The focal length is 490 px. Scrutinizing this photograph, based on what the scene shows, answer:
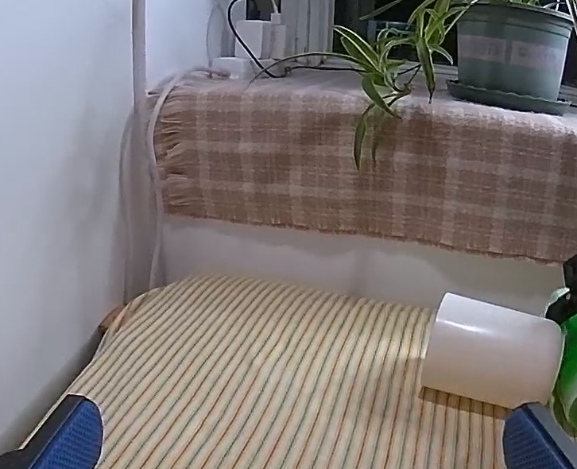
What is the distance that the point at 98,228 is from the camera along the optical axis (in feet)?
1.505

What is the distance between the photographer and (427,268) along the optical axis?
0.476 meters

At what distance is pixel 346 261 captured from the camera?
498mm

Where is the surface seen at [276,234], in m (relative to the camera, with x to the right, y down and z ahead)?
(-0.013, -0.001, 0.507)

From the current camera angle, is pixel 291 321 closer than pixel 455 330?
No

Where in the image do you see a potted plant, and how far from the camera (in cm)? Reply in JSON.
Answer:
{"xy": [515, 48], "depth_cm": 46.0}

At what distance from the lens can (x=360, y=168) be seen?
1.484 feet

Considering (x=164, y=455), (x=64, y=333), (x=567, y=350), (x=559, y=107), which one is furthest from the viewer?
(x=559, y=107)

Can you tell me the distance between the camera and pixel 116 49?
441mm

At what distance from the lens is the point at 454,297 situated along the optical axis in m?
0.342

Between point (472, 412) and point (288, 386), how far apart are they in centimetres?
14.1

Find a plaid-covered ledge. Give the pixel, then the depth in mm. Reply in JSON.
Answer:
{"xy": [455, 167], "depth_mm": 429}

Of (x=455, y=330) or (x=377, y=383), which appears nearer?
(x=455, y=330)

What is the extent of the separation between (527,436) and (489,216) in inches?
14.70

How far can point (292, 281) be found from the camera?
520 millimetres

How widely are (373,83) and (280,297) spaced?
8.97 inches

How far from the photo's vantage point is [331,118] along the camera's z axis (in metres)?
0.444

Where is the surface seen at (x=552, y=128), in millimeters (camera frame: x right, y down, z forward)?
(241, -101, 395)

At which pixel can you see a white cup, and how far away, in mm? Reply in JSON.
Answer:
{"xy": [491, 347], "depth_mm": 310}

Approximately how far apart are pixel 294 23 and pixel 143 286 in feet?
2.643
